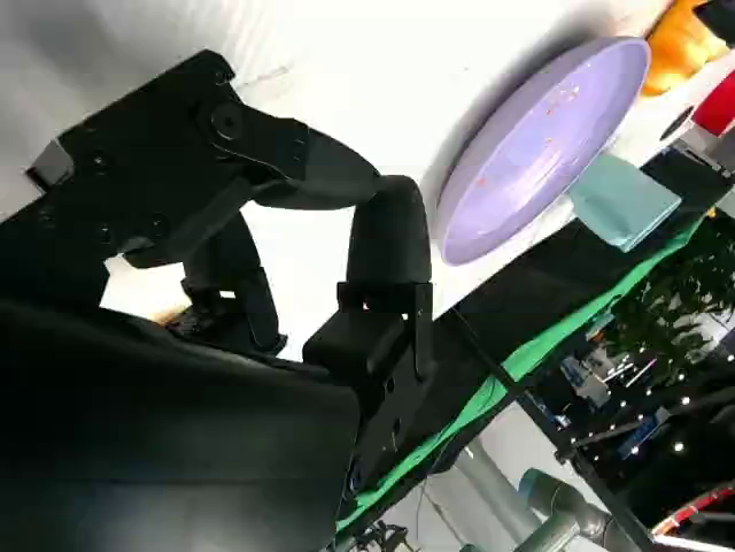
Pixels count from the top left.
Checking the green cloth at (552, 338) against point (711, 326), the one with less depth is the green cloth at (552, 338).
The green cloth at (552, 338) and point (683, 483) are 4.5 meters apart.
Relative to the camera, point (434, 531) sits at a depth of 1.6 meters.
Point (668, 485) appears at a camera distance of 4.3 meters.
